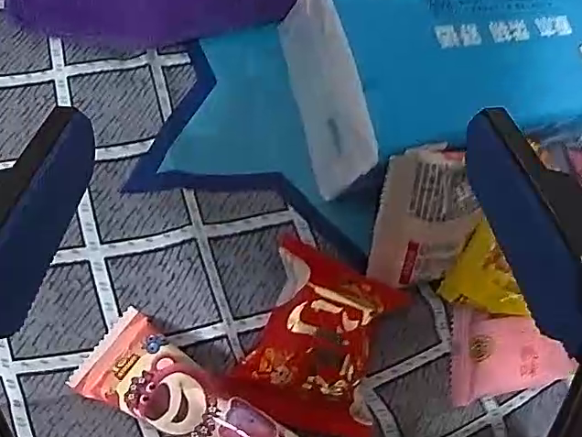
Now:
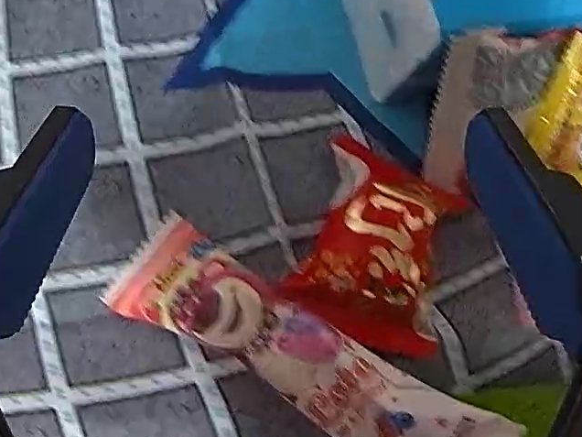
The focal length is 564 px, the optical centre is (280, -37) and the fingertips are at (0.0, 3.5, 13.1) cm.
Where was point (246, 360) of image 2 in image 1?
out of view
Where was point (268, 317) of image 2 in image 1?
[211, 409]
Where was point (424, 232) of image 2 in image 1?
[359, 331]
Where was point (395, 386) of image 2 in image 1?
out of view
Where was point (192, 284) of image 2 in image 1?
[146, 375]
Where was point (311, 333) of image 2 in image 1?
[250, 424]
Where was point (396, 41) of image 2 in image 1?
[341, 150]
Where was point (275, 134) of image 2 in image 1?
[226, 234]
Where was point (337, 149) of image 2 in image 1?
[283, 251]
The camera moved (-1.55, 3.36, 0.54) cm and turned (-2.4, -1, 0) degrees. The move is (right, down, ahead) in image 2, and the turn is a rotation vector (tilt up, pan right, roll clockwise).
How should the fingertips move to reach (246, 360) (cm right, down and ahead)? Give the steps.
In image 1: out of view, so can't triangulate
Depth by eye ≈ 12.8 cm
Right of the camera ≈ -0.9 cm
Down from the camera ≈ 11.0 cm
From the fingertips = (right, down, depth) − fingertips = (-0.9, 11.0, 12.8) − (0.0, 3.5, 13.1) = (-0.9, 7.5, -0.3) cm
Would the fingertips close on that exact spot? no
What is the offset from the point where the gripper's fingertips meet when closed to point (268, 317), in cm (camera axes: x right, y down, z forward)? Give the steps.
In image 1: (211, 409)
Lens distortion: too large to triangulate
Depth by eye ≈ 13.2 cm
Right of the camera ≈ -0.3 cm
Down from the camera ≈ 9.7 cm
From the fingertips = (right, down, depth) − fingertips = (-0.3, 9.7, 13.2) − (0.0, 3.5, 13.1) = (-0.3, 6.2, 0.1) cm
Would the fingertips close on that exact spot? no
